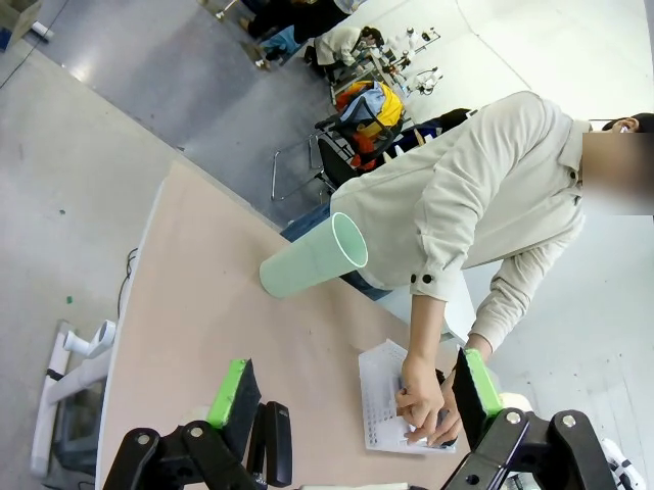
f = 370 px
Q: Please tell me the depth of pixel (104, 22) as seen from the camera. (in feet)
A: around 5.4 ft
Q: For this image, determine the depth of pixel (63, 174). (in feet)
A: around 4.0 ft
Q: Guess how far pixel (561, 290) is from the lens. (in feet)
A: around 10.0 ft
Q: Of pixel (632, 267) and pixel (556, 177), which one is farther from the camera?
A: pixel (632, 267)
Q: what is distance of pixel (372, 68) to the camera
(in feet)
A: around 14.0 ft
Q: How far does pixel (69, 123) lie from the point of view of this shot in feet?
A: around 4.3 ft
